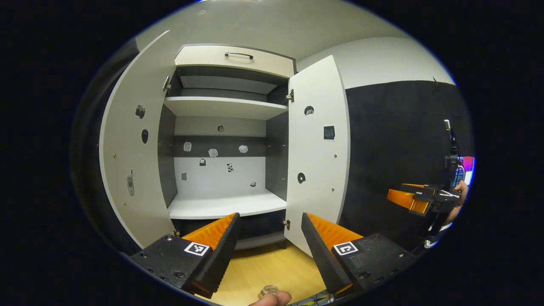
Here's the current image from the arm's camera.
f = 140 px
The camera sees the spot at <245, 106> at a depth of 48.2 cm.
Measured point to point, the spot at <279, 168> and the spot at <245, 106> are 32.9 cm apart.
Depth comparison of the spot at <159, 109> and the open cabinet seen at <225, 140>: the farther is the open cabinet seen at <225, 140>.
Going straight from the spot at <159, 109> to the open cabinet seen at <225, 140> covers 38.7 cm.
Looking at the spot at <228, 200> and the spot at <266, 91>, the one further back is the spot at <266, 91>.
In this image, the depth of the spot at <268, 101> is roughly 70.5 cm.
